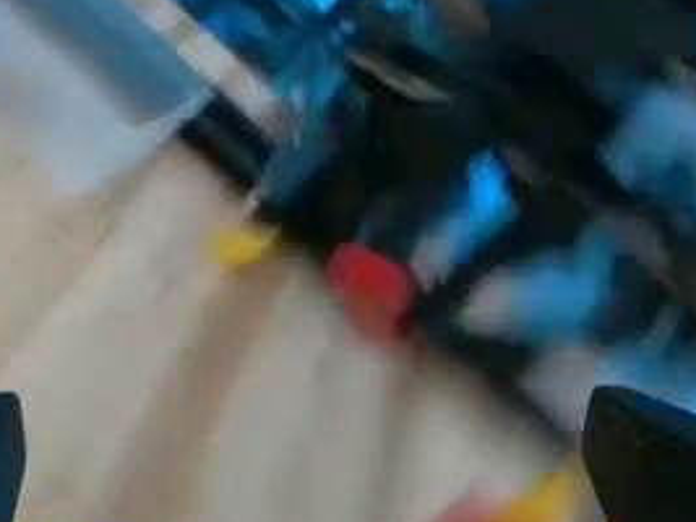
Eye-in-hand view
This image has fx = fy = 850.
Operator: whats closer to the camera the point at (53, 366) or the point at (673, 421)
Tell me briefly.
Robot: The point at (673, 421), by the look of it.
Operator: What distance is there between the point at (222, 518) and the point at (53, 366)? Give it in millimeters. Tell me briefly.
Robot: 115 millimetres or so.
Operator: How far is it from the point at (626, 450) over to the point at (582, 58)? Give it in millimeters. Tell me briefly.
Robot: Approximately 228 millimetres.
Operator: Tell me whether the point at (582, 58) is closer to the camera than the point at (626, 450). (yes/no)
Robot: no
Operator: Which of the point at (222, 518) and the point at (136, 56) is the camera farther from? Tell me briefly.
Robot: The point at (136, 56) is deeper.
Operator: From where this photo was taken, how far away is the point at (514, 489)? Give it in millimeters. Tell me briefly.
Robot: The camera is 653 millimetres from the point at (514, 489).
